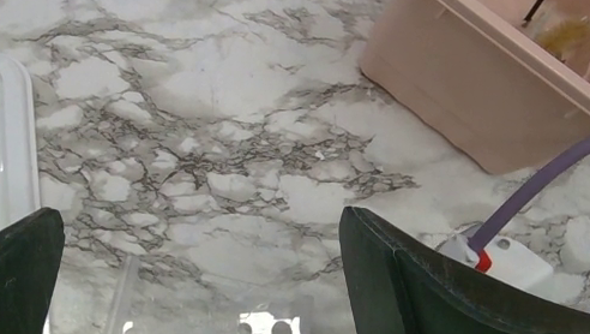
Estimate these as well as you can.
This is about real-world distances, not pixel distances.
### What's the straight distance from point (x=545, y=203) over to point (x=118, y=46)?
roughly 0.409 m

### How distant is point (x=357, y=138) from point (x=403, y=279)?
roughly 0.369 m

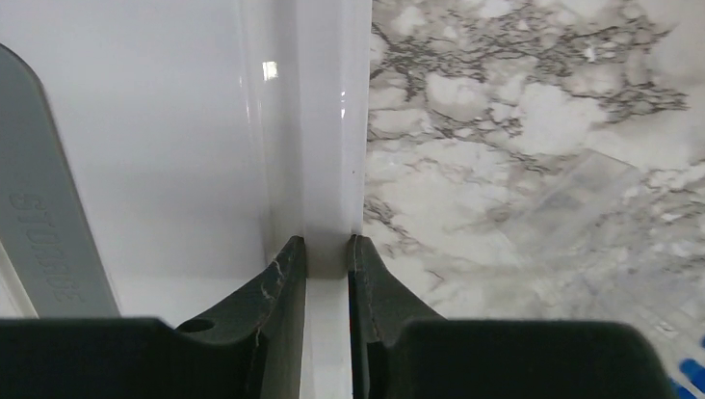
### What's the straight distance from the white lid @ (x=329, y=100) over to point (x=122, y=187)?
roughly 0.111 m

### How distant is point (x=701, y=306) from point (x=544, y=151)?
roughly 0.250 m

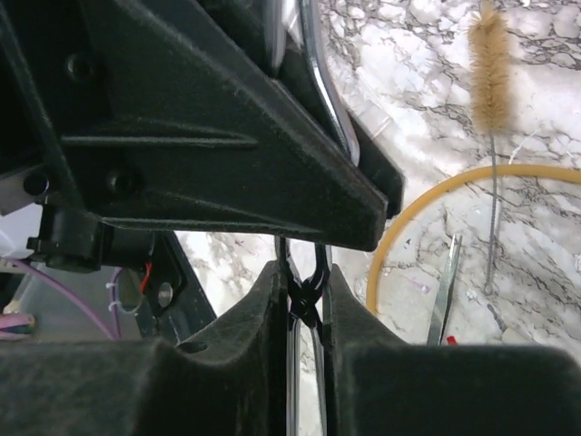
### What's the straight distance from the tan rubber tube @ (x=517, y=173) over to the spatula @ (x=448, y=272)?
roughly 0.083 m

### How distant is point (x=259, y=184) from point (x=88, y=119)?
roughly 0.046 m

